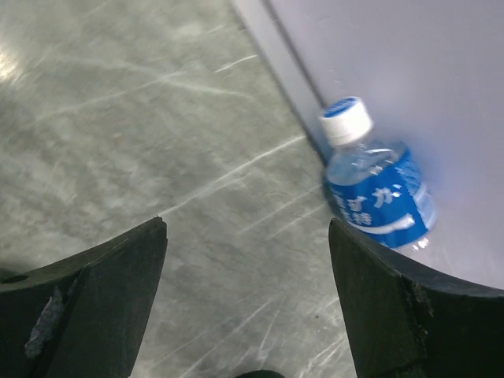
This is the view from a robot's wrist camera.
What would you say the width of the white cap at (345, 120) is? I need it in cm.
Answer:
Approximately 3.0 cm.
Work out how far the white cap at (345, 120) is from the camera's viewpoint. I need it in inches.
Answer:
Estimated at 8.0 in.
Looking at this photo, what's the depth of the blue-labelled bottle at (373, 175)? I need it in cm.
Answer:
It's 21.1 cm away.
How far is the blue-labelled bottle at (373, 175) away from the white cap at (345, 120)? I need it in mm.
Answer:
It comes to 42 mm.
